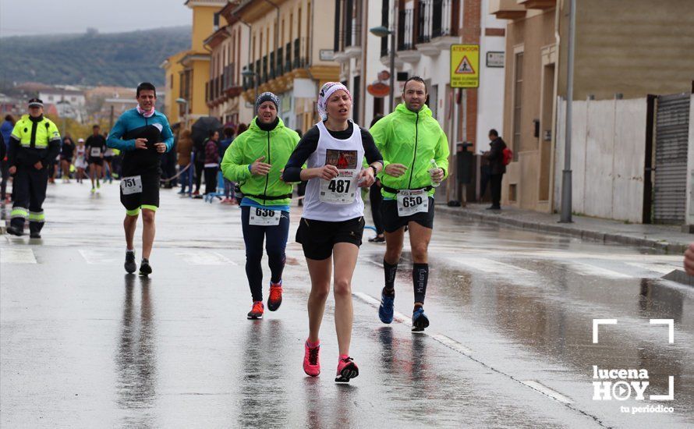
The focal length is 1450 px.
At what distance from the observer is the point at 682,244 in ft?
65.5

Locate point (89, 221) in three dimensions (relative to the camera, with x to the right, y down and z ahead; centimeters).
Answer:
(-432, 11, 2434)

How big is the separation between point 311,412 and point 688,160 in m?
17.1

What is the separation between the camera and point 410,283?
1426 centimetres

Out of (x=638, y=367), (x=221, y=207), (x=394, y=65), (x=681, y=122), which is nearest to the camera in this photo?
(x=638, y=367)

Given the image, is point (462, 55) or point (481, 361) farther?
point (462, 55)

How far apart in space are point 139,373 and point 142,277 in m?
5.81

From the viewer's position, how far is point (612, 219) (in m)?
27.3

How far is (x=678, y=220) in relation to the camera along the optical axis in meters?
24.7

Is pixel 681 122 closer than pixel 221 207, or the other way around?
pixel 681 122

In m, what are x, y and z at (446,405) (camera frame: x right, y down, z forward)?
(0.52, 1.00, 7.59)

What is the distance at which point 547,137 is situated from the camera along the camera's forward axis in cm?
3120

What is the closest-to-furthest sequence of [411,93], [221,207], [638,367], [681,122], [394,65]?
1. [638,367]
2. [411,93]
3. [681,122]
4. [221,207]
5. [394,65]

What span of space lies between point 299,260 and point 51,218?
915 cm

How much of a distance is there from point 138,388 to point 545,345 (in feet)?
10.5

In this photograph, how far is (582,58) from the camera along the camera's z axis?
30391 mm

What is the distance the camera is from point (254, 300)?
445 inches

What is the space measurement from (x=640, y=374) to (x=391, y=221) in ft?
8.84

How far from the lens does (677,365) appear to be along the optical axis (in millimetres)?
9172

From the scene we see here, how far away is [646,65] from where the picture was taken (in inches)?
1202

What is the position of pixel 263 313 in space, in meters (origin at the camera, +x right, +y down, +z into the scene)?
(-0.66, 0.79, 11.59)

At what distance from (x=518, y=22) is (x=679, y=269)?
19583 millimetres
